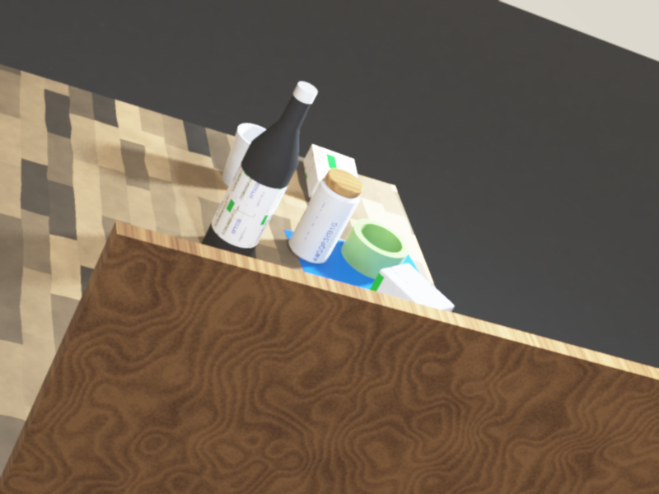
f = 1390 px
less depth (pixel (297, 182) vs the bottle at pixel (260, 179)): The bottle at pixel (260, 179).
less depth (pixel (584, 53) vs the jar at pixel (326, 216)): The jar at pixel (326, 216).
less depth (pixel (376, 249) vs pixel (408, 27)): Pixel (376, 249).
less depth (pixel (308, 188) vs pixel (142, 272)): Pixel (142, 272).
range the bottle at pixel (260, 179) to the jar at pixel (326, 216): 0.6 feet.
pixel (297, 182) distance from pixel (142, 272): 3.9 feet.
